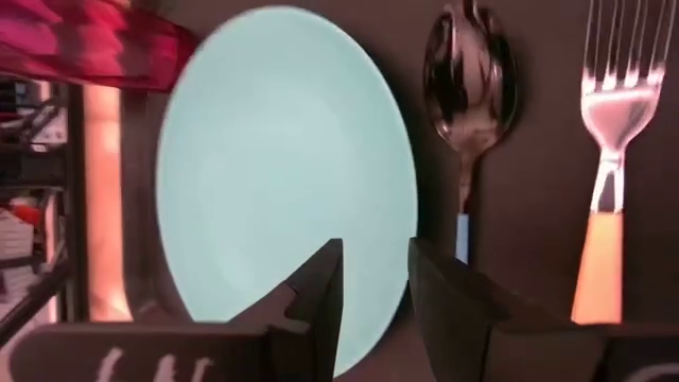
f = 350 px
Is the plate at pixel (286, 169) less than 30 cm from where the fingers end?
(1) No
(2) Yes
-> 2
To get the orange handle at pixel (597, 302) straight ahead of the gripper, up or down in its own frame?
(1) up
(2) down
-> 2
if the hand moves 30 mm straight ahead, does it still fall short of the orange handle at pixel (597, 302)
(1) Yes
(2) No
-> 2
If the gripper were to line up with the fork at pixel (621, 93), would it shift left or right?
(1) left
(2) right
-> 2
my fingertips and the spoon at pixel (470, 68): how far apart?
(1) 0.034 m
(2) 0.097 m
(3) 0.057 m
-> 2
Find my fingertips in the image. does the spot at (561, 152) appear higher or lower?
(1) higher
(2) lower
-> 1
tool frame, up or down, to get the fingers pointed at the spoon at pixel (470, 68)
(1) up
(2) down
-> 1
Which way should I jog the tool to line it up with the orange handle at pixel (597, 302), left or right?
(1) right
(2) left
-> 1
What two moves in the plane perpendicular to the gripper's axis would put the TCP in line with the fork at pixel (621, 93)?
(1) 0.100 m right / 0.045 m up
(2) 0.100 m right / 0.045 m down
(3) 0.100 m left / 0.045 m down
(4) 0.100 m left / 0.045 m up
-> 1
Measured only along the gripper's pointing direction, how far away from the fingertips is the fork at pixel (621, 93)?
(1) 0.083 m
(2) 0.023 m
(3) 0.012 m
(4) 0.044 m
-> 4
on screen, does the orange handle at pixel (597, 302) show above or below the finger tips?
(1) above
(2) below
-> 2
